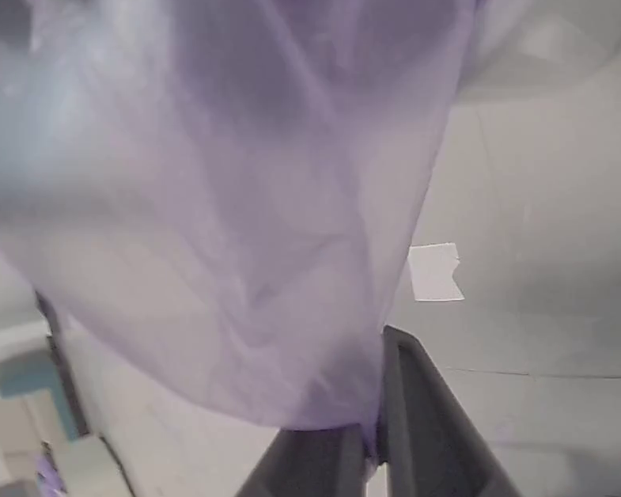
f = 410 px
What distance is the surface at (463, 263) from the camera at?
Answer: 14.1 inches
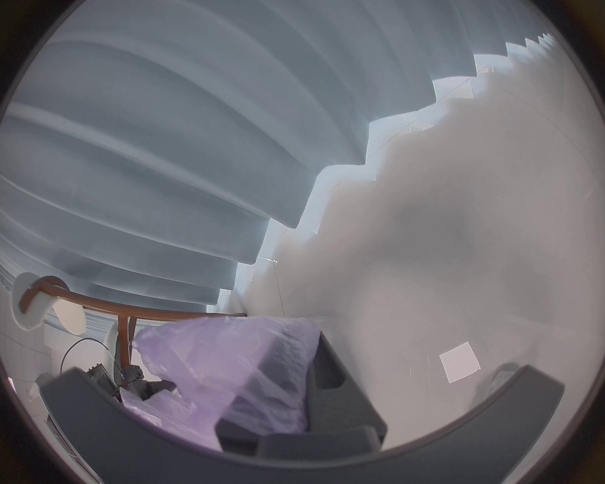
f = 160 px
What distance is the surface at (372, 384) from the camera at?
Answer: 8.4 inches
